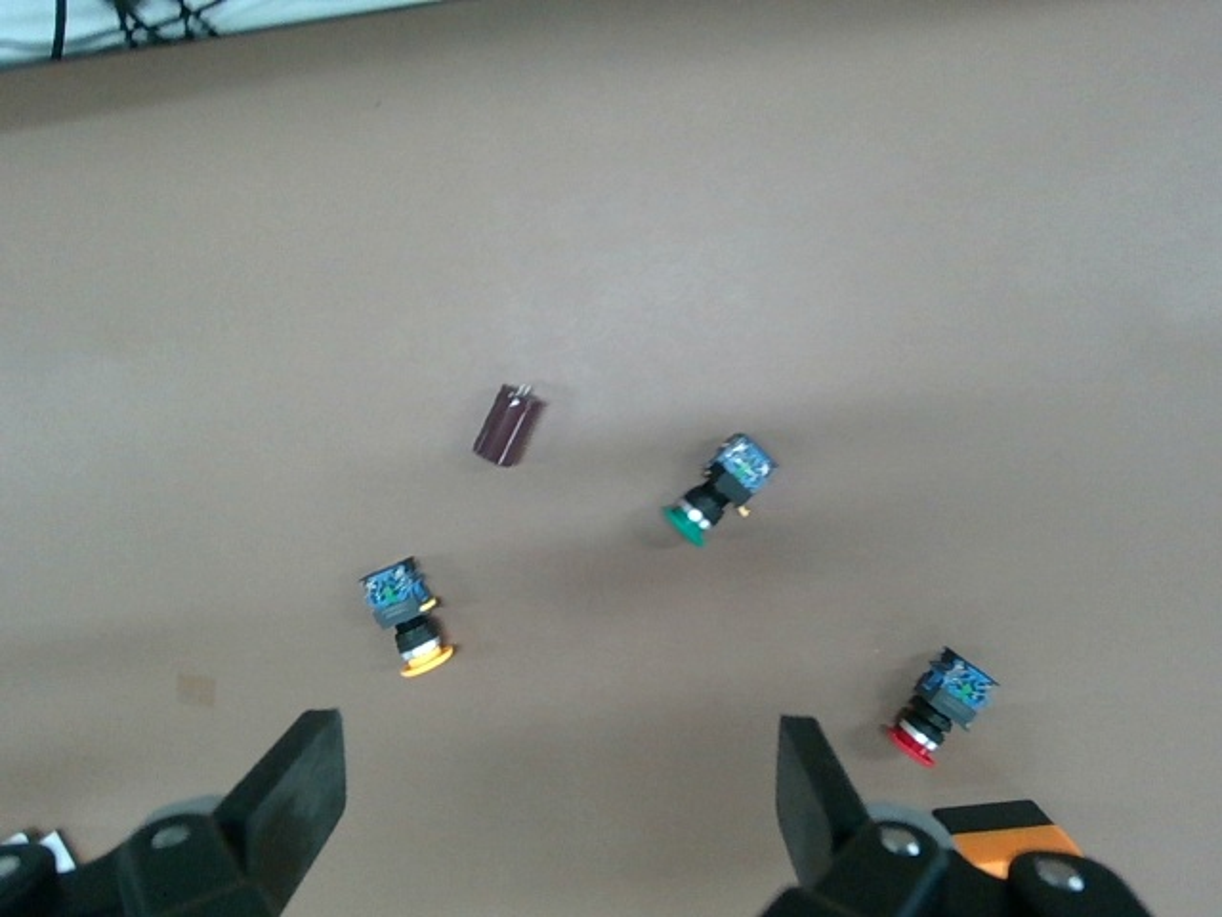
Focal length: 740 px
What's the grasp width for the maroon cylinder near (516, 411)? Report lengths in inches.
Roughly 1.2 in.
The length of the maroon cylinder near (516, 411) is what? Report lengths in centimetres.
Roughly 5.6 cm.
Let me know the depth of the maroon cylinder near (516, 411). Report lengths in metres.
Roughly 0.499 m.
